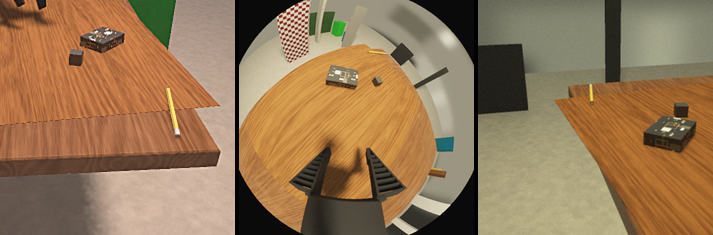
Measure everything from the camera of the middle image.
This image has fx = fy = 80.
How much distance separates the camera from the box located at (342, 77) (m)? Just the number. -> 0.174
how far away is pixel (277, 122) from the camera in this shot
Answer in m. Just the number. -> 0.120
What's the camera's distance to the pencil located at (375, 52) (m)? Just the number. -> 0.278
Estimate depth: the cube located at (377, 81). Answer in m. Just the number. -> 0.210
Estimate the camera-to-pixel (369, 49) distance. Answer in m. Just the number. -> 0.274
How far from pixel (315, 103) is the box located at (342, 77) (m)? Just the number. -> 0.089
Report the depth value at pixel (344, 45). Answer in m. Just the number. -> 1.359
